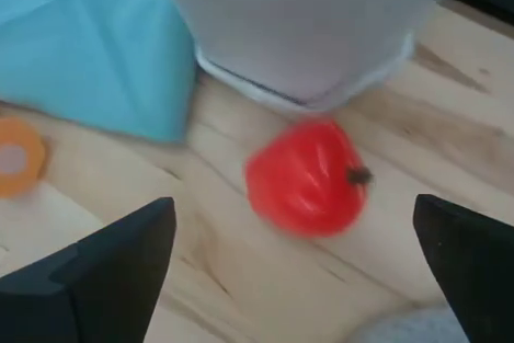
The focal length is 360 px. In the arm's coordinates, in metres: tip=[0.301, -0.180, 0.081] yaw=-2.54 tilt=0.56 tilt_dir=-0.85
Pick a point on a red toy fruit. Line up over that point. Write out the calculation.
Red toy fruit: pixel (308, 176)
Going straight down, the gripper lands at: (293, 210)
Offset right in the picture ≈ 0.007 m
Offset up in the picture ≈ 0.013 m
Picture right, in the arm's axes = (cos(yaw), sin(yaw)) = (cos(-2.54), sin(-2.54)) = (-0.824, -0.566)
Picture up, in the arm's axes = (-sin(yaw), cos(yaw)) = (0.566, -0.824)
Move = offset right × picture right + offset up × picture up = 0.007 × (-0.824, -0.566) + 0.013 × (0.566, -0.824) = (0.002, -0.015) m
Goal = tip + move = (0.301, -0.180) + (0.002, -0.015) = (0.303, -0.195) m
Distance to move = √(0.002² + (-0.015)²) = 0.015 m
Already lined up (within 0.02 m)? 0.015 < 0.02, so yes
